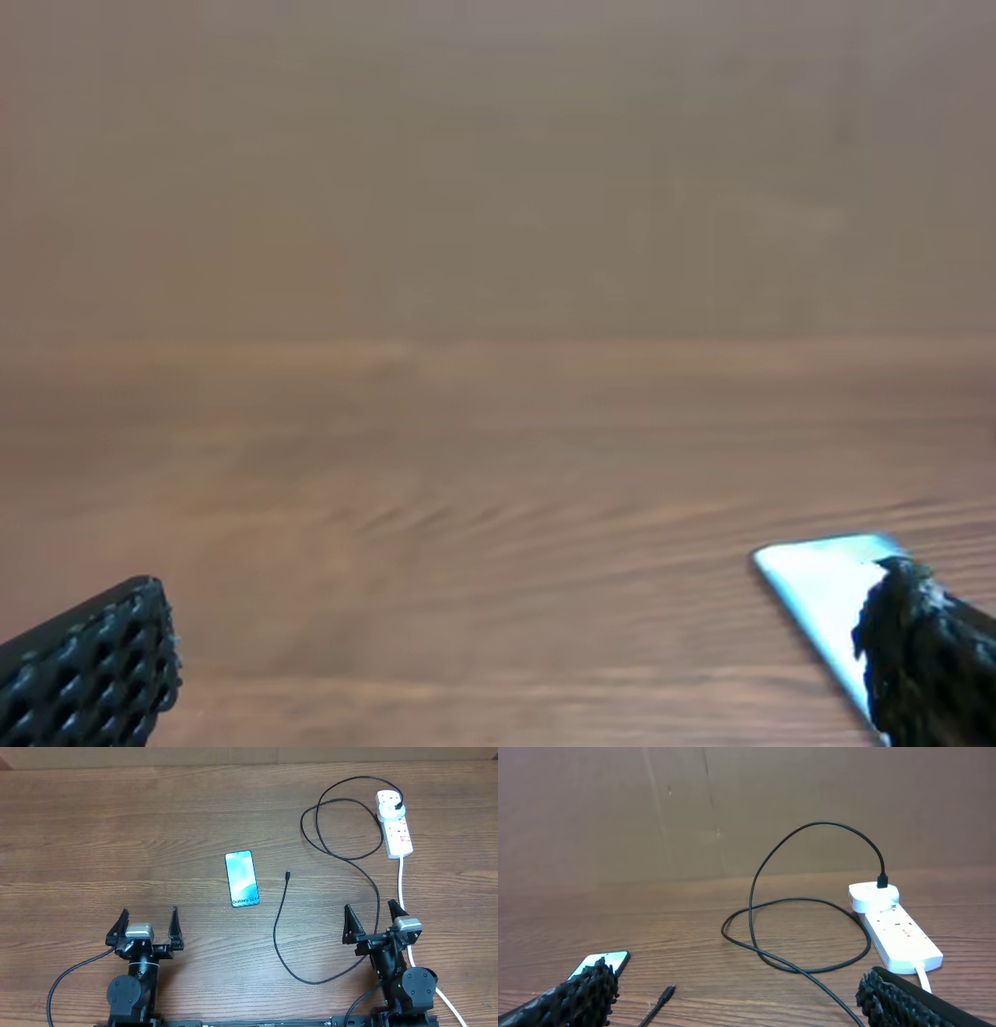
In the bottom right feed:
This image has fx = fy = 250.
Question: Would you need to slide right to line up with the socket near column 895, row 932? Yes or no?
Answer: yes

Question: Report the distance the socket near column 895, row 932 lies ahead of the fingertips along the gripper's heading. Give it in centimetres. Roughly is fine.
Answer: Approx. 21 centimetres.

